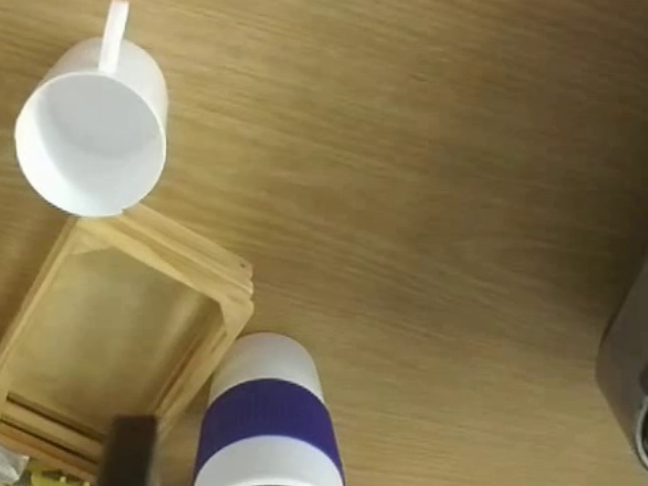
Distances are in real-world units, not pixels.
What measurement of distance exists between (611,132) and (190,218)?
243 mm

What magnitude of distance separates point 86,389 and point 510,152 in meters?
0.302

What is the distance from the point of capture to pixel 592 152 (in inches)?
22.55

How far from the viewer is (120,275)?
0.581 metres

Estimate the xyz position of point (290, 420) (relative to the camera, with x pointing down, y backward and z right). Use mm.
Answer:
(97, -524, -19)

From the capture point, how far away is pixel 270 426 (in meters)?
0.518

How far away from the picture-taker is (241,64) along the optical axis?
1.762 ft

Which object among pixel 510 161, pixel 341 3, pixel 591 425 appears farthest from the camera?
pixel 591 425

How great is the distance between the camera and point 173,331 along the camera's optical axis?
60.4 centimetres

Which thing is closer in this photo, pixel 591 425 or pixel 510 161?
pixel 510 161

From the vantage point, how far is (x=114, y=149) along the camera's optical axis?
479mm

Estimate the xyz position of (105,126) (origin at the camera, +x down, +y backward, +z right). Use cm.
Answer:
(-5.6, -47.4, -10.7)

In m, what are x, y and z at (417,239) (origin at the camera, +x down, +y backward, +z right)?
(-0.001, -0.589, 0.055)

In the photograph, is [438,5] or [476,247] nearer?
[438,5]

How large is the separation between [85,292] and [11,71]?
0.138 m

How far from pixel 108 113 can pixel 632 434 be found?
31.9cm

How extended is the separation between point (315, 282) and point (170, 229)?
96 mm

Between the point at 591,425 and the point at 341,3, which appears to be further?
the point at 591,425

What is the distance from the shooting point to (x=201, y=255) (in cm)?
55.4

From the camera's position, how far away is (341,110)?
1.810 feet

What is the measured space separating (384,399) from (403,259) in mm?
104

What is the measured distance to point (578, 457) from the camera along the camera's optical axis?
2.205ft

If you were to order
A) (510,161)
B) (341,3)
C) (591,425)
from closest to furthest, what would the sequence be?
(341,3) < (510,161) < (591,425)
